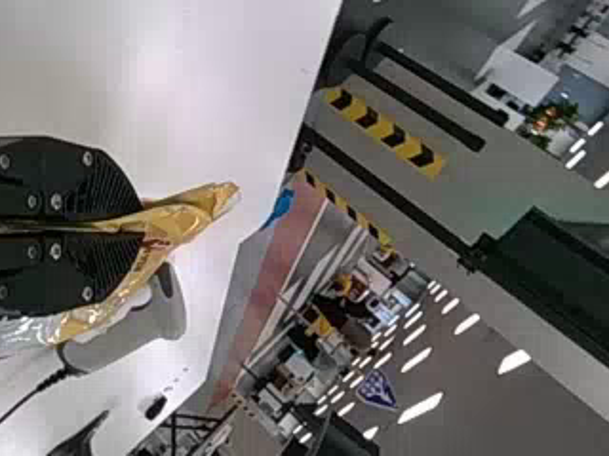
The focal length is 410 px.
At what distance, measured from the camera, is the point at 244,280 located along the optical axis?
151.09 inches

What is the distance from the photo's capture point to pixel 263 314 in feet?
19.17

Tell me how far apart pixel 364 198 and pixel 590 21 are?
40.950 feet

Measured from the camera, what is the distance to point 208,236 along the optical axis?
580 mm

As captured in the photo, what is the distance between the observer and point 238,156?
1.631 ft

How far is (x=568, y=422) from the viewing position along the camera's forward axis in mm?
4438

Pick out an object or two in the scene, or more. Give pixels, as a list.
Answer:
- grey handheld scanner (134,329)

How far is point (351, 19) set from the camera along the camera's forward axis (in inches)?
83.33

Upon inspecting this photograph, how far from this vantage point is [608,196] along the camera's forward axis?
2.55 metres

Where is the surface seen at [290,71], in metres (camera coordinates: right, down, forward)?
(-0.017, -0.176, 0.460)

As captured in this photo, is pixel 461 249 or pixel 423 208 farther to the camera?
pixel 423 208

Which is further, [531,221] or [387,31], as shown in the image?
[387,31]

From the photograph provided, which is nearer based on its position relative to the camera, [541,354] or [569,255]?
[569,255]

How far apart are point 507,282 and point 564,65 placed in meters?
13.49

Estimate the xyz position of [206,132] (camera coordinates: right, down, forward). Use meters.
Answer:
(-0.100, -0.098, 0.410)

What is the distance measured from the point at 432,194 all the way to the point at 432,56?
1.95m

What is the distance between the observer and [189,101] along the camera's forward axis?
359mm

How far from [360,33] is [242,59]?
6.909 ft
